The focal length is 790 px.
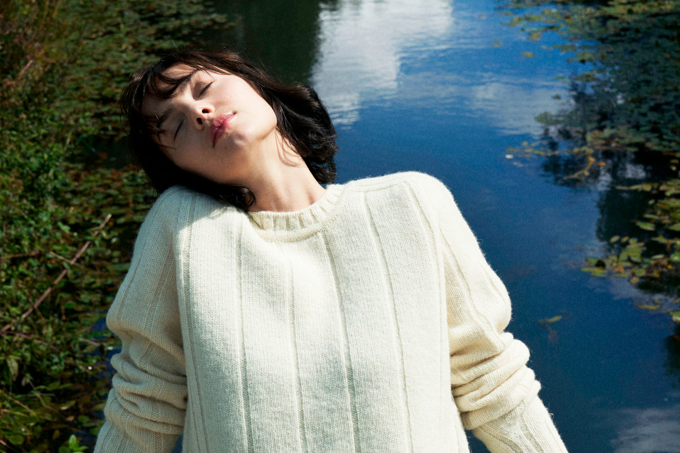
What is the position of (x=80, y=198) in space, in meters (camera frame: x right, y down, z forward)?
(-1.48, -0.16, 4.51)

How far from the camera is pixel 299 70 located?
6250mm

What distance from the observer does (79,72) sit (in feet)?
20.9

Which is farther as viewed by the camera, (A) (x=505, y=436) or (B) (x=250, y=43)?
(B) (x=250, y=43)

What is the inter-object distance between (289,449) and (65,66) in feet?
18.4

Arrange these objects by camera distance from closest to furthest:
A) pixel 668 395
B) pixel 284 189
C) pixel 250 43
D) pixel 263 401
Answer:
pixel 263 401 < pixel 284 189 < pixel 668 395 < pixel 250 43

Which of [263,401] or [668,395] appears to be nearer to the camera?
[263,401]

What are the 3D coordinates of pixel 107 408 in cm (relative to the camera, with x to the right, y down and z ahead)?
(-38, 30, 130)

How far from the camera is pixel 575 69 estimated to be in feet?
19.3

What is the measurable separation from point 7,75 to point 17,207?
2392 millimetres

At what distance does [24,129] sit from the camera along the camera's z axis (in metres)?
4.48

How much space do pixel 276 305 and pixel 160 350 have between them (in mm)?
218

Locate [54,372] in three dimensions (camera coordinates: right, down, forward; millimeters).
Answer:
(-1152, 591, 3171)

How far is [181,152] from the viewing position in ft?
4.48

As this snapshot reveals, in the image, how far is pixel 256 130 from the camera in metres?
1.36

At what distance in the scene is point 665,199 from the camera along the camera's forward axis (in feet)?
13.6

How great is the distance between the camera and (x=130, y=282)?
127 centimetres

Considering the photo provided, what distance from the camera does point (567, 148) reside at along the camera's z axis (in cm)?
474

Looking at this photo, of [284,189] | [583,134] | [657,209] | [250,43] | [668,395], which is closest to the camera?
[284,189]

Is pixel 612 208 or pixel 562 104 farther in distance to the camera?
pixel 562 104

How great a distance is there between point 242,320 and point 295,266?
0.13 m

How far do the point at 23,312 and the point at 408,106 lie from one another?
3.04m

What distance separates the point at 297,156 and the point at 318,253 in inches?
10.2
